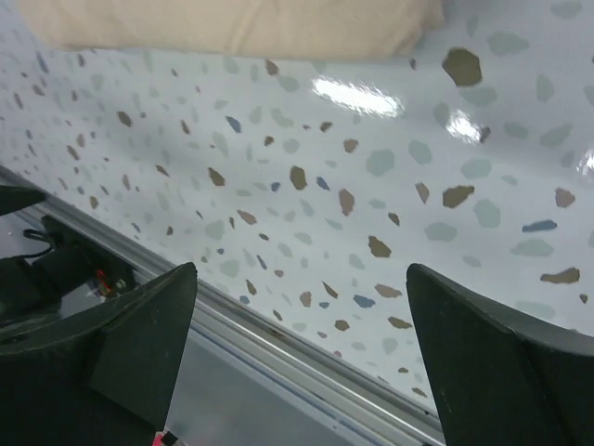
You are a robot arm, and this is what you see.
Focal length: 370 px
Operator: Quick check: fingertips to the cloth at (141, 25), along the approach axis, how far?
Robot: Approximately 0.149 m
Operator: lateral delta fingertips to the cloth at (141, 25)
Robot: 0.096 m to the left
